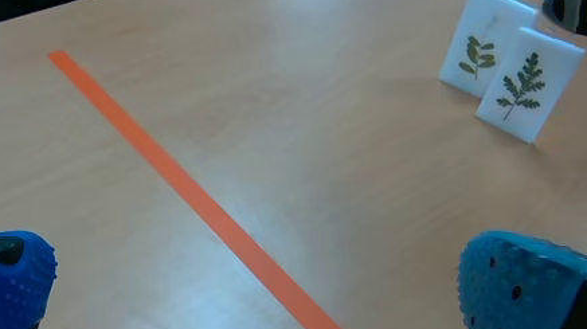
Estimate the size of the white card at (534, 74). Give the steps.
Actual span ≈ 8.5 cm
Edge pixels: (506, 130), (553, 39)
Span in pixels = sqrt((553 - 506)^2 + (130 - 39)^2) = 102 px
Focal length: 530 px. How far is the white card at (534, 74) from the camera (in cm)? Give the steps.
Distance from the camera = focal length * actual span / span in pixels = 530 * 8.5 / 102 = 44.2 cm
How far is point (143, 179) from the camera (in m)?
0.425
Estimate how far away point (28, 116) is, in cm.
47.1
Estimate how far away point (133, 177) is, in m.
0.426
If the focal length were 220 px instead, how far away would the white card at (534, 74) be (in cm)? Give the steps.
Distance from the camera = focal length * actual span / span in pixels = 220 * 8.5 / 102 = 18.3 cm
